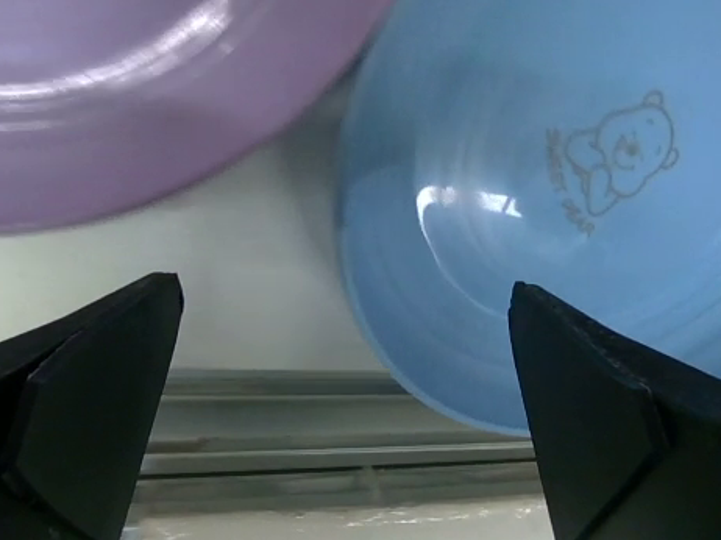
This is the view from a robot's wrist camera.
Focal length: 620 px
The blue plate seen at <606, 105>, as compared with the purple plate seen at <103, 16>, is found further to the right in the image.
Sliding the purple plate seen at <103, 16> over to the blue plate seen at <606, 105> would move it in the image in this vertical direction: down.
